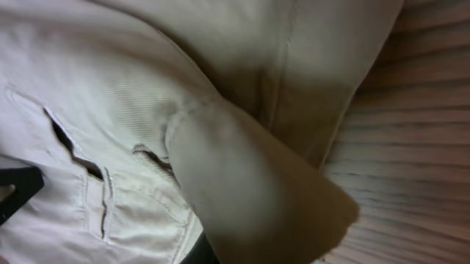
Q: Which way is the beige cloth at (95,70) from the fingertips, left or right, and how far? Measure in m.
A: 0.064 m to the left to line up with the beige cloth at (95,70).
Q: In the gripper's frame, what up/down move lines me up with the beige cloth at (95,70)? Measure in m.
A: The up/down offset of the beige cloth at (95,70) from the tool axis, in the gripper's own frame, is 0.051 m up.
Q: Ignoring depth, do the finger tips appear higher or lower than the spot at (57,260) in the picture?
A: In the picture, the finger tips appear higher than the spot at (57,260).
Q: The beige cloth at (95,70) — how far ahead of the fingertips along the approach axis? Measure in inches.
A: About 1.6 in.
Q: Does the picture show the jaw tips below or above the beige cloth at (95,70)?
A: In the picture, the jaw tips are below the beige cloth at (95,70).
